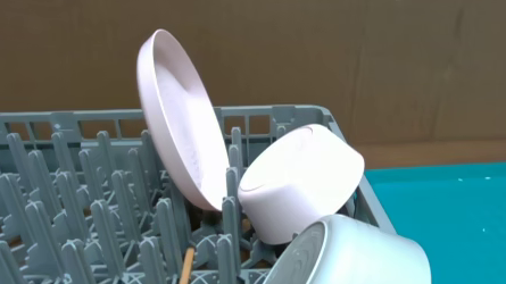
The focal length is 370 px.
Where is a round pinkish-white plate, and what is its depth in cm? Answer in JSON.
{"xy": [183, 127], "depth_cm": 39.7}
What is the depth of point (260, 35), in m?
0.533
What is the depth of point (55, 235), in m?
0.347
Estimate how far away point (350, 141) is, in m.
0.628
